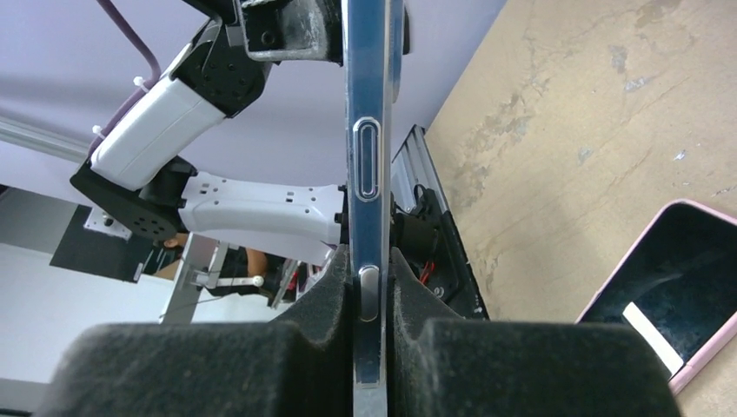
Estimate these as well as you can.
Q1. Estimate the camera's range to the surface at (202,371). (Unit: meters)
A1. 0.032 m.

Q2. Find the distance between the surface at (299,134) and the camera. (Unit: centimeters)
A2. 73.4 cm.

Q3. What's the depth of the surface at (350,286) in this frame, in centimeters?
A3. 10.1 cm.

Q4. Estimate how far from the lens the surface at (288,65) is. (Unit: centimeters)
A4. 64.6 cm.

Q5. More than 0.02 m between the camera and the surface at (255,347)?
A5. Yes.

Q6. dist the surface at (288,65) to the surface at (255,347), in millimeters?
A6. 683 mm.

